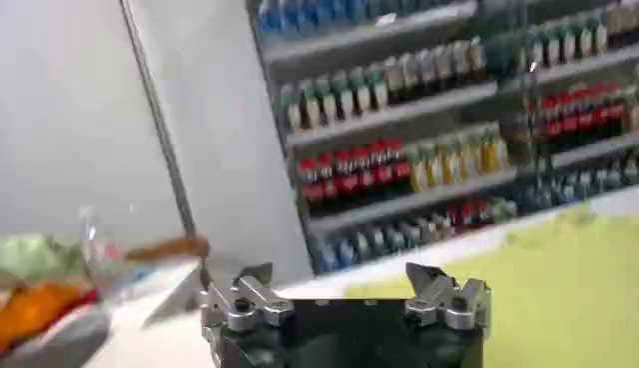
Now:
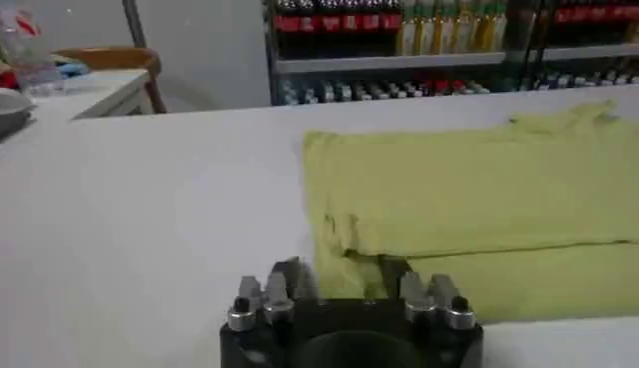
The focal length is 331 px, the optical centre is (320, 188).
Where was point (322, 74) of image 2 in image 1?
[354, 224]
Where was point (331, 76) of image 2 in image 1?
[362, 223]
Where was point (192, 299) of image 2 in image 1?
out of view
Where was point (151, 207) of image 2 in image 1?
out of view
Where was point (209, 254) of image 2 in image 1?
out of view
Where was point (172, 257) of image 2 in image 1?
out of view
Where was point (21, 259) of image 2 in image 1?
out of view
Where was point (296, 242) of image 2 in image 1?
out of view
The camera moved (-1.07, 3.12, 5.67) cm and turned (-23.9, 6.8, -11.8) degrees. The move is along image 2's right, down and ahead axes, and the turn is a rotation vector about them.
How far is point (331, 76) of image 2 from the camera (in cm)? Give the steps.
Same point in image 1: (362, 223)
Lens distortion: small
Without the rotation = (362, 223) rotated by (23.9, -6.8, 11.8) degrees = (330, 87)
Parallax in y = 87 − 76 = 11 px
Pixels from centre = 87 − 188 = -101 px
Depth = (focal length × move down − pixels from centre × move ahead) ÷ parallax = (331 × 3.12 − (-101) × 5.67) ÷ 11 = (1032.72 − (-572.67)) ÷ 11 = 1605.39 ÷ 11 = 145.9 cm
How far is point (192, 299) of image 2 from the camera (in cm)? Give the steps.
Same point in image 1: out of view, so can't triangulate
Estimated depth ≈ 21.1 cm
